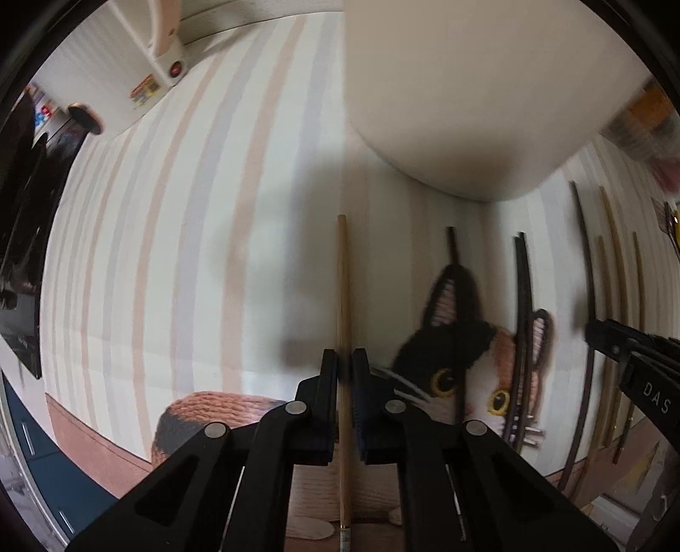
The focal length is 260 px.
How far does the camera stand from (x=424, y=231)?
0.486ft

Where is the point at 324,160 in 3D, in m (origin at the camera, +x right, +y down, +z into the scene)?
(-0.013, -0.084, 0.156)

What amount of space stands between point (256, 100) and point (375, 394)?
0.226m

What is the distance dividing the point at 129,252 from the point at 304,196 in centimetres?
14.9

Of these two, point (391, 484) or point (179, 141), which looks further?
point (179, 141)

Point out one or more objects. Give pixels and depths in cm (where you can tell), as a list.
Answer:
- cream container (467,106)
- light wooden chopstick (343,276): 14.4 cm
- striped mat (191,254): 15.2 cm

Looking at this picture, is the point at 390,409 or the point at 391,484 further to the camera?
the point at 391,484

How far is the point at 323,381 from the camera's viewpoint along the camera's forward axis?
0.094 m

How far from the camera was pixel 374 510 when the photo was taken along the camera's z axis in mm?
127

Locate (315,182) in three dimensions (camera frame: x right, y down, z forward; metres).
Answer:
(-0.017, -0.067, 0.154)

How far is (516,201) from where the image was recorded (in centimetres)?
14.9

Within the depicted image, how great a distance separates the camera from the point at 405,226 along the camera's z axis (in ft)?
0.488

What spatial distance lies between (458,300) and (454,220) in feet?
0.164

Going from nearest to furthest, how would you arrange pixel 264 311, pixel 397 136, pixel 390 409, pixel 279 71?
1. pixel 390 409
2. pixel 397 136
3. pixel 264 311
4. pixel 279 71

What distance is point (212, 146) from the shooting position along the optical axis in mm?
162

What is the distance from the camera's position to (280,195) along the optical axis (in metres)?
0.154

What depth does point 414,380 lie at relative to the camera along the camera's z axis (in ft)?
0.454

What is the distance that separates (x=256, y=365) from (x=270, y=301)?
3.9 centimetres
